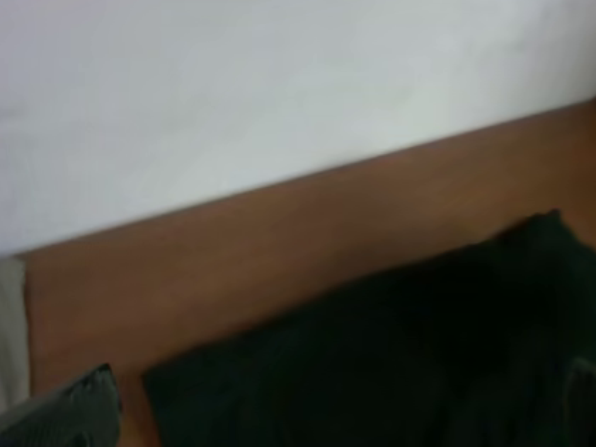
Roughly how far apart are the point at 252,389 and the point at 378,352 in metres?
0.124

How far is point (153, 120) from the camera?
0.513 metres

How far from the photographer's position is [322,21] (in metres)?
0.507

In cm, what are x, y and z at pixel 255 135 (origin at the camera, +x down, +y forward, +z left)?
(-10.9, 57.5, 5.1)

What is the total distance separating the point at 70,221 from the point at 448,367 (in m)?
0.448

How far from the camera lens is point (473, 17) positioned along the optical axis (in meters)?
0.579

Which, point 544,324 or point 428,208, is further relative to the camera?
point 428,208

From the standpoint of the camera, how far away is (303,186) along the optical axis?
2.090ft

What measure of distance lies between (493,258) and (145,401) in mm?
396

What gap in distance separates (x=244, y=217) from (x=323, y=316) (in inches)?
7.33

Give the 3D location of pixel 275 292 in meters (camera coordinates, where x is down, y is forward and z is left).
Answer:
(0.076, 0.513, 0.024)

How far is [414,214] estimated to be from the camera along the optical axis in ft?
1.951

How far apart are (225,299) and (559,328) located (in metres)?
0.355

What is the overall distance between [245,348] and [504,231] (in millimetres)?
355

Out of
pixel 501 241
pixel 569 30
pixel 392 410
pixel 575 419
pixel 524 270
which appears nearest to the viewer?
pixel 575 419

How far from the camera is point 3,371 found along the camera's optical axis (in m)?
0.436

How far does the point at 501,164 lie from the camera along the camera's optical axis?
66.6cm

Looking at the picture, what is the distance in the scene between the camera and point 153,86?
487mm

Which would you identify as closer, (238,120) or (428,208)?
(238,120)

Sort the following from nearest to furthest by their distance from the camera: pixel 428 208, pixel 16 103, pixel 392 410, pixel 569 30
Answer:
1. pixel 392 410
2. pixel 16 103
3. pixel 428 208
4. pixel 569 30

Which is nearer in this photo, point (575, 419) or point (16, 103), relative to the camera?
point (575, 419)

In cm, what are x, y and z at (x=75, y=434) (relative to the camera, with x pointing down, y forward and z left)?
(3.7, 8.4, 3.9)

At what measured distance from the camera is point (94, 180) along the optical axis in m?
0.534
